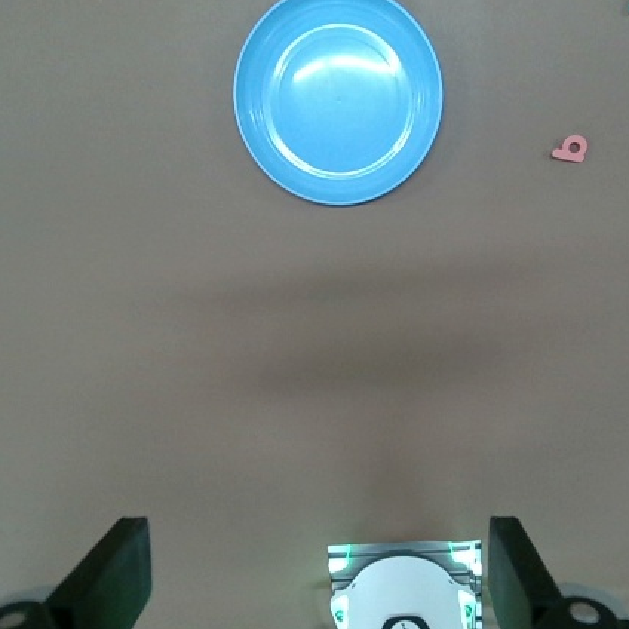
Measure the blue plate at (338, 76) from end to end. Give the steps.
Physical size ~ 19.7 cm
Edge pixels: (262, 18), (414, 170)
Apparent size = sqrt((414 - 262)**2 + (170 - 18)**2) = 215 px
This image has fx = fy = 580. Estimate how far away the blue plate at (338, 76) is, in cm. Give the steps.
Depth = focal length * physical size / apparent size = 580 * 19.7 / 215 = 53.1 cm
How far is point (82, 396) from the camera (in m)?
0.662
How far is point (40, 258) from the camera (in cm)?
61.4
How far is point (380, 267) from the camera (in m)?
0.613
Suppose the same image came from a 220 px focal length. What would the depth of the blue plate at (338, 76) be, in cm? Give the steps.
Depth = focal length * physical size / apparent size = 220 * 19.7 / 215 = 20.2 cm
